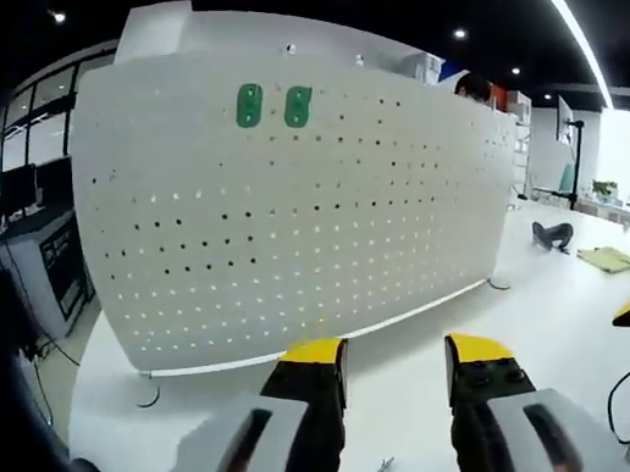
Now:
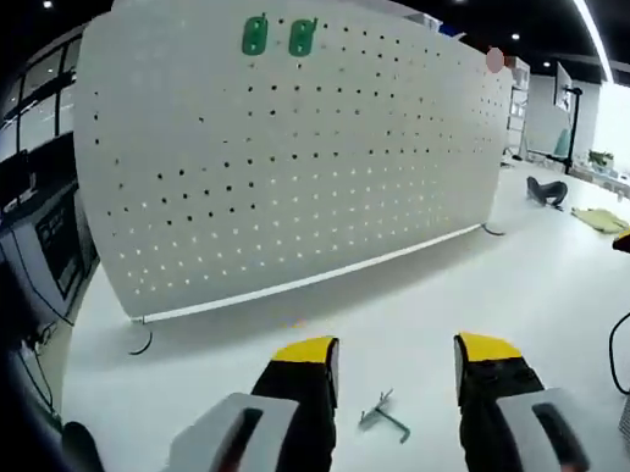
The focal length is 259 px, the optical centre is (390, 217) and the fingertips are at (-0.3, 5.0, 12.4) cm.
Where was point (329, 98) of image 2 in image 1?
[327, 171]
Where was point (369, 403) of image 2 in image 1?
[371, 468]
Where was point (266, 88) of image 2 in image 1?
[263, 162]
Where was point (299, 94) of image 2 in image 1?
[297, 169]
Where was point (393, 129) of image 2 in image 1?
[395, 197]
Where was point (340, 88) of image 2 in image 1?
[338, 160]
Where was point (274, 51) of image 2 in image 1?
[269, 122]
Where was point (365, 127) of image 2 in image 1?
[366, 196]
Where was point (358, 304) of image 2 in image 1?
[361, 374]
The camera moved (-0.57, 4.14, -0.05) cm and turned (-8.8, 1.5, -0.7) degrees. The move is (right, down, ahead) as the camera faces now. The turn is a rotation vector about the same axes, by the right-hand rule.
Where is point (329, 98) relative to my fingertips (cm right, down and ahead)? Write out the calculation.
Match in image 1: (327, 171)
Lens distortion: too large to triangulate
Estimated depth: about 26.4 cm
Right of the camera: about -7.0 cm
Down from the camera: about -13.4 cm
From the fingertips = (right, down, depth) - fingertips = (-7.0, -13.4, 26.4) - (-0.3, 5.0, 12.4) = (-6.7, -18.4, 14.0) cm
Between the fingers? no
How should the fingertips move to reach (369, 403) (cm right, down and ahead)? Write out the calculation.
Match in image 1: (371, 468)
Lens distortion: too large to triangulate
Estimated depth: about 18.9 cm
Right of the camera: about -2.0 cm
Down from the camera: about 16.9 cm
From the fingertips = (right, down, depth) - fingertips = (-2.0, 16.9, 18.9) - (-0.3, 5.0, 12.4) = (-1.7, 11.9, 6.5) cm
Between the fingers? no
